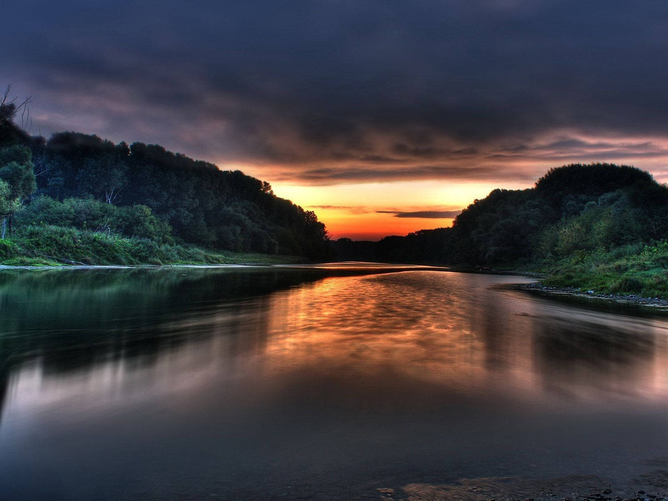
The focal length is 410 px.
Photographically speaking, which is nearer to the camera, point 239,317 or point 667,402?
point 667,402

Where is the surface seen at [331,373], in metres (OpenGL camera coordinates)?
(-0.04, -2.07, -6.93)

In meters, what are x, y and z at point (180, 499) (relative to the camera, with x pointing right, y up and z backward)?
(-1.17, -1.91, -3.22)

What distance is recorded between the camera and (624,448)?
4092 millimetres

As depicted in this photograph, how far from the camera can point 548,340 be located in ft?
33.4

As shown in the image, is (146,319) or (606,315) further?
(606,315)

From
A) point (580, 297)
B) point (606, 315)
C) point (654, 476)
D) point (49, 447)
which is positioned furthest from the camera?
point (580, 297)

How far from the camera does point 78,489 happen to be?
11.1 ft

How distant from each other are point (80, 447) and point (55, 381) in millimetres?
2748

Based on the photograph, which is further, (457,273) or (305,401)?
(457,273)

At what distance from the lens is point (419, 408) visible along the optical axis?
525cm

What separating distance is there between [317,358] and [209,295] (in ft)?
43.1

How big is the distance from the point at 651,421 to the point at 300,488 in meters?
4.47

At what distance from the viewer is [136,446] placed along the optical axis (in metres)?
4.18

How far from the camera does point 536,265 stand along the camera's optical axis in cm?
7176

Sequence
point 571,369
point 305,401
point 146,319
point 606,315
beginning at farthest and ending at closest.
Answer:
point 606,315, point 146,319, point 571,369, point 305,401

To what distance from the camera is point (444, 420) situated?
4862mm

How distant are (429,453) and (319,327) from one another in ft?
25.8

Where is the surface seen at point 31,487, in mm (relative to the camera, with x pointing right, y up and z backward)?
(-2440, -1918, -3462)

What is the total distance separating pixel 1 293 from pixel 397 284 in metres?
22.2

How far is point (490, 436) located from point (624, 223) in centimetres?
5579

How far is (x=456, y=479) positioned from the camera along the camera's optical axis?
136 inches

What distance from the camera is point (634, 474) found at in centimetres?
352
